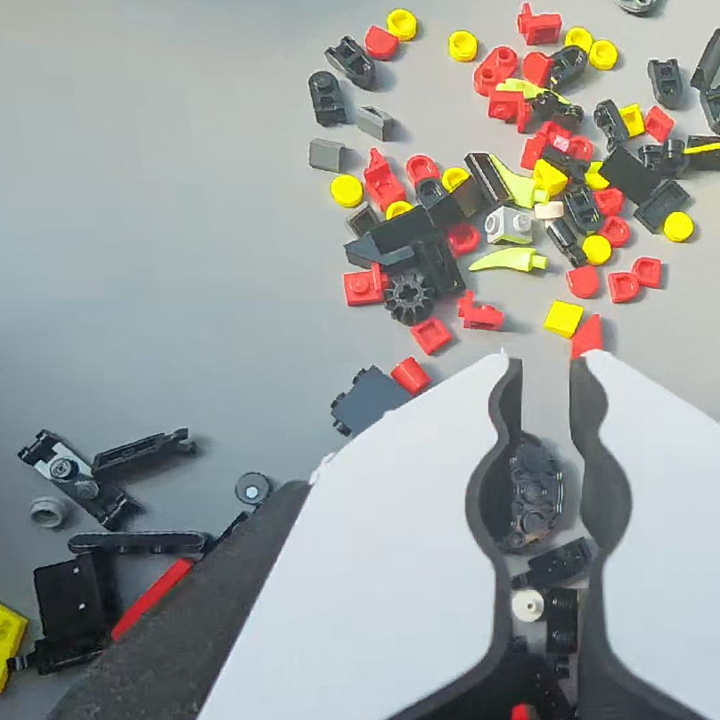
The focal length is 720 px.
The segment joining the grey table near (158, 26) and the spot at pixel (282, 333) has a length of 9.2cm.
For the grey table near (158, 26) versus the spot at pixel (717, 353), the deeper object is the grey table near (158, 26).
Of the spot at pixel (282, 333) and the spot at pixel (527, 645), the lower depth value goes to the spot at pixel (527, 645).
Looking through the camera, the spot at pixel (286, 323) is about 19.9cm away.
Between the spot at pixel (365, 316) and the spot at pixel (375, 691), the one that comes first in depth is the spot at pixel (375, 691).
